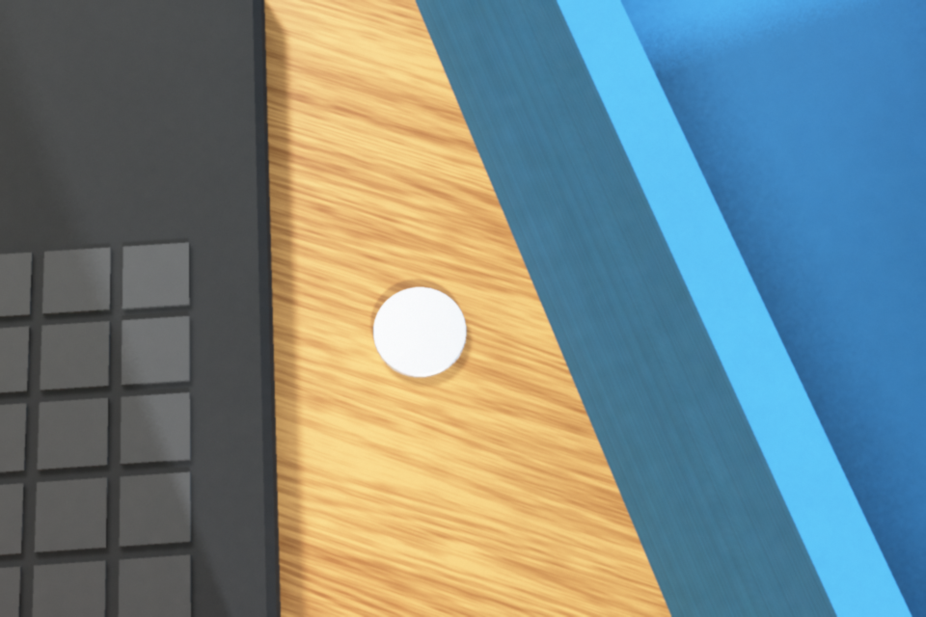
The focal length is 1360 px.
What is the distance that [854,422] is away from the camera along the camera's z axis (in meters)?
0.327

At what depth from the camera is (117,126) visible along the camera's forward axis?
342 mm

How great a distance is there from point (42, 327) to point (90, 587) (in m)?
0.064

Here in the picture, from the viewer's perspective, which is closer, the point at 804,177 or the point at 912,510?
the point at 912,510

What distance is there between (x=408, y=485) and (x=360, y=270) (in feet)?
0.185

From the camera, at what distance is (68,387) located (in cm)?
31.8

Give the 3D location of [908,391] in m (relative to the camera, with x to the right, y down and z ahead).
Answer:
(0.108, 0.020, 0.330)

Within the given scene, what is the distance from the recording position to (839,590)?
198 mm

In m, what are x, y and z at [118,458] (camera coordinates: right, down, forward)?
(-0.080, 0.035, 0.314)

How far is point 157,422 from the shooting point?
316mm

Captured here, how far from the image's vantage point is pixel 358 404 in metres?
0.331

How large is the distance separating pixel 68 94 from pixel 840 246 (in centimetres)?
19.9

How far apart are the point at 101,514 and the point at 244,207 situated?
0.267ft

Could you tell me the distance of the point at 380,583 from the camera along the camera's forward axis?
1.039 ft

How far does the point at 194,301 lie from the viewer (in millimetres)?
327

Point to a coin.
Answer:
(420,332)

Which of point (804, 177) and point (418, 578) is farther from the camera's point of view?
point (804, 177)

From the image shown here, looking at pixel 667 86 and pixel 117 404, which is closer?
pixel 117 404
